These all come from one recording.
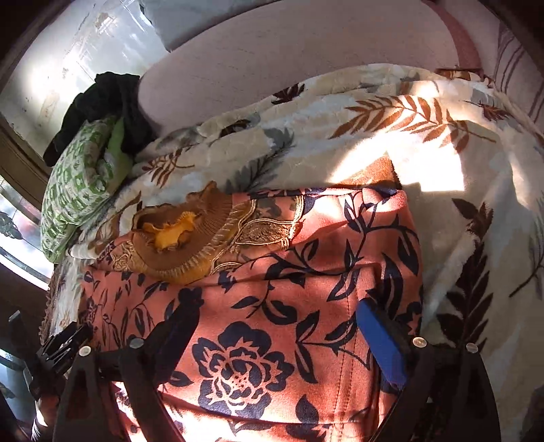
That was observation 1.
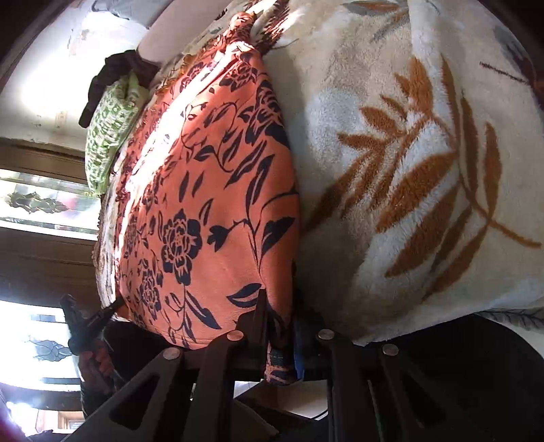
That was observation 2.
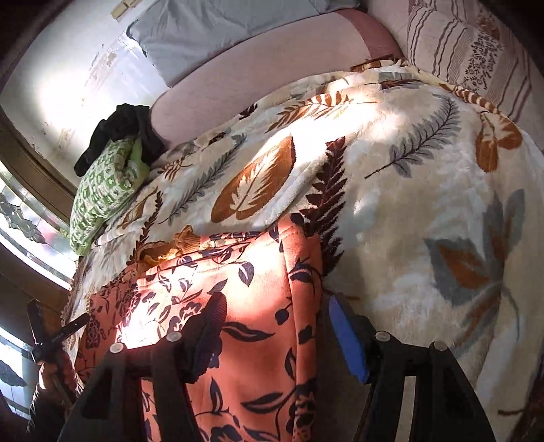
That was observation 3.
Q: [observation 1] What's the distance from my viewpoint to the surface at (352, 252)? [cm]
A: 13.0
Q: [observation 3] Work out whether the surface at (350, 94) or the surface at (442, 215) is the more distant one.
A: surface at (350, 94)
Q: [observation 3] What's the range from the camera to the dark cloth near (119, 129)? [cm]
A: 47.8
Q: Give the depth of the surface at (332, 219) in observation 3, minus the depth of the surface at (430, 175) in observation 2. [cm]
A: 14.0
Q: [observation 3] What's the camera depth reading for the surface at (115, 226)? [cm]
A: 47.7
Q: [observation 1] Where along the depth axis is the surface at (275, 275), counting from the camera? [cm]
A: 14.5
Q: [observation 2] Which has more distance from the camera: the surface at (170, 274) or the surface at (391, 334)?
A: surface at (170, 274)
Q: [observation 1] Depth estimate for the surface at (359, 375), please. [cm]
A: 9.0
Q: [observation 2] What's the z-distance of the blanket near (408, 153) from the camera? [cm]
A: 6.9
